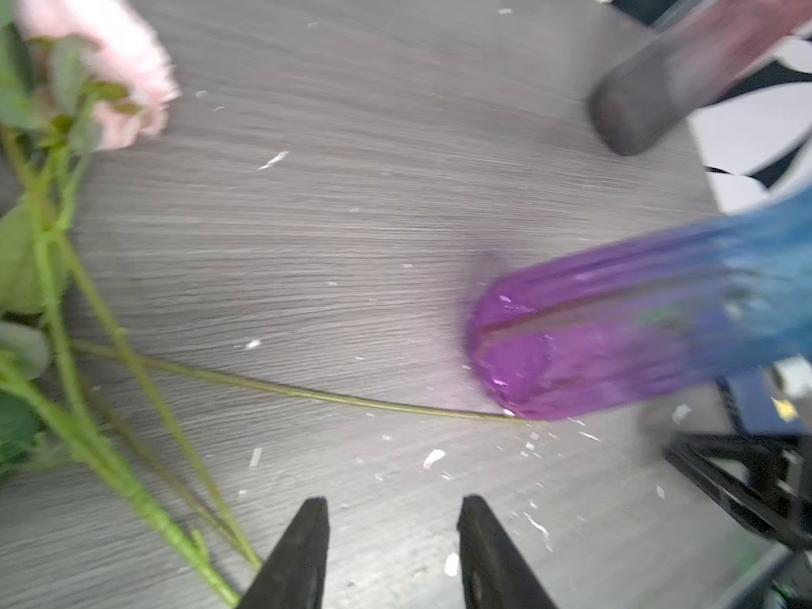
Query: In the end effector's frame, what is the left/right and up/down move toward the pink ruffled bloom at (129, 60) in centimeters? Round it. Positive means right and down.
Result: (-12, -11)
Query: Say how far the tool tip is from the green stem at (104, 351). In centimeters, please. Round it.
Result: 16
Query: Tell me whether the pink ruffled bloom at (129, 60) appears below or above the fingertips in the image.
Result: above
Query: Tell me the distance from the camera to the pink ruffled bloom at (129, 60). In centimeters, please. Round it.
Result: 17
